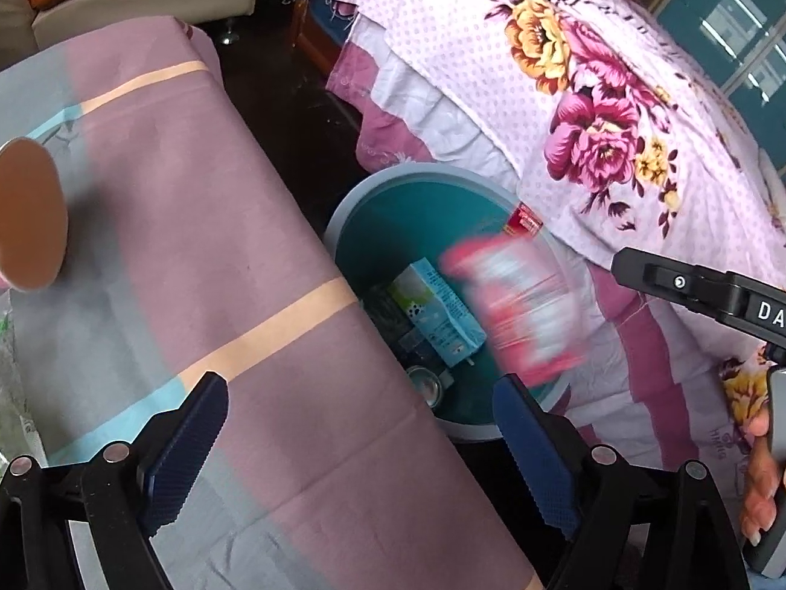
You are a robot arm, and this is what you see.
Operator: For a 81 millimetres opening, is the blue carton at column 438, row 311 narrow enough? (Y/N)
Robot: Y
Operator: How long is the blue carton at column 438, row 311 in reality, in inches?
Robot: 4.8 inches.
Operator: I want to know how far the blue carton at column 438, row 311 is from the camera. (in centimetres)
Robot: It's roughly 40.2 centimetres from the lens.
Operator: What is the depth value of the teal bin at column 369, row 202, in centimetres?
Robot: Roughly 29.8 centimetres from the viewpoint.
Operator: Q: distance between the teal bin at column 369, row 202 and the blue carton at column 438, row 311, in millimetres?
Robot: roughly 163 millimetres
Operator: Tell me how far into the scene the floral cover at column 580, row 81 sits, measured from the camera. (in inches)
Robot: The camera is 11.2 inches from the floral cover at column 580, row 81.
